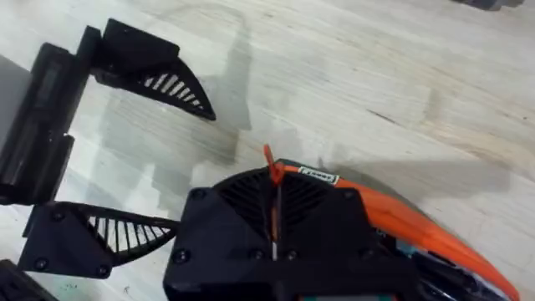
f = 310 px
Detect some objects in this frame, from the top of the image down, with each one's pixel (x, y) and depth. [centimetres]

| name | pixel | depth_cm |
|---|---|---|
| black plastic part | [129, 58] | 22.3 |
| black plastic part | [33, 160] | 18.5 |
| black plastic part | [64, 238] | 19.6 |

